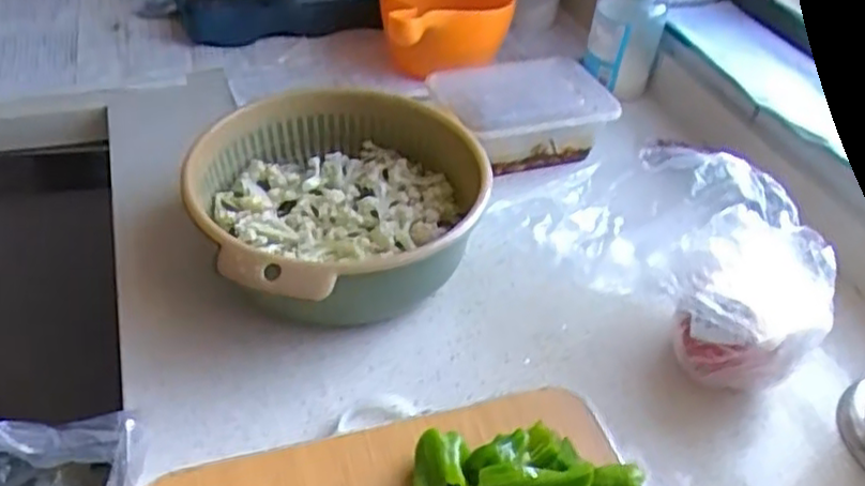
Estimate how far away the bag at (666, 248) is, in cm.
59.7
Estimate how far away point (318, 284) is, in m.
0.56
